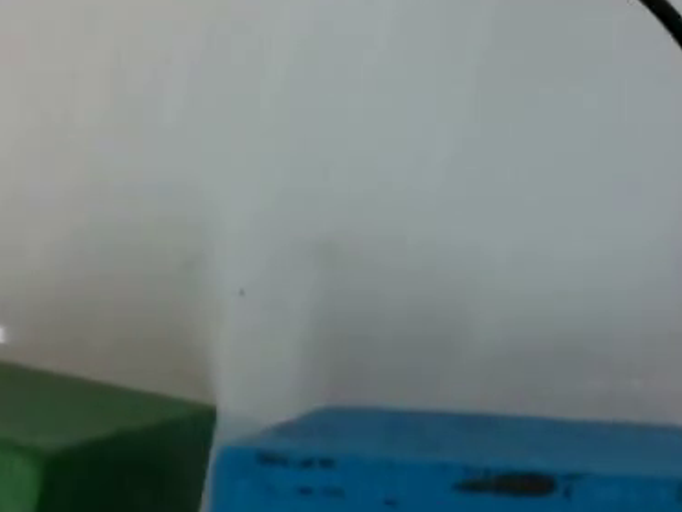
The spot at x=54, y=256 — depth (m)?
0.17 meters

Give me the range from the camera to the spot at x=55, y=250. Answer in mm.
171 millimeters

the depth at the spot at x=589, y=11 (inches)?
6 inches

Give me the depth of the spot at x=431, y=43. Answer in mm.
162 millimeters

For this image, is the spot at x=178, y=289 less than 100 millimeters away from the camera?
no

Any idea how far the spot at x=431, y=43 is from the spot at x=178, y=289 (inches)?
2 inches

